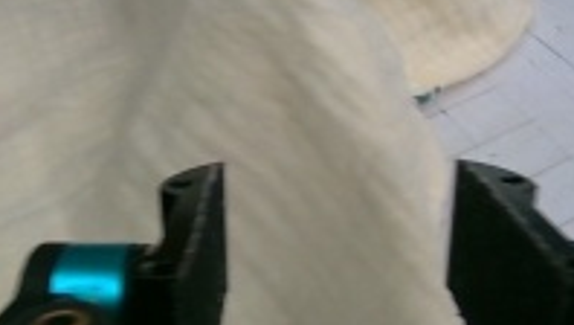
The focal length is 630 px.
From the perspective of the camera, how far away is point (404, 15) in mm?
256

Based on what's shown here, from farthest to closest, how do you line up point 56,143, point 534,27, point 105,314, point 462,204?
point 534,27
point 56,143
point 462,204
point 105,314

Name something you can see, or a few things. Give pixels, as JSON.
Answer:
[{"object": "cloth", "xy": [242, 91]}]

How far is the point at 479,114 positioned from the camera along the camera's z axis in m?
0.228

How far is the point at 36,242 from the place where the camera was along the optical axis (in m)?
0.201

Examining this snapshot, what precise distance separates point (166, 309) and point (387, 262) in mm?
125

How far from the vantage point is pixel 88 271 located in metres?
0.076

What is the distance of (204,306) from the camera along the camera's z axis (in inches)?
3.25

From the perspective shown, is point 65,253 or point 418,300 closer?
point 65,253

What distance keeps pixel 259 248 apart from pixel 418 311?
0.052m

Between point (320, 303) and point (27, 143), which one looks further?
point (27, 143)

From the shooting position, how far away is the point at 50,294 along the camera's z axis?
74mm

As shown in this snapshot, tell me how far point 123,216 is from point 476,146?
0.399 feet

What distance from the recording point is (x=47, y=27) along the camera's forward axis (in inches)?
10.75

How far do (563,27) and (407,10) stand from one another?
0.063 metres

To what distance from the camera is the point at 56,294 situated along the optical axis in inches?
2.90

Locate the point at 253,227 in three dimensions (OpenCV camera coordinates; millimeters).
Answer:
(-11, 21, 200)

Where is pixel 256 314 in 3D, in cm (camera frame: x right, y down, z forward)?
(-0.9, 4.4, 18.1)
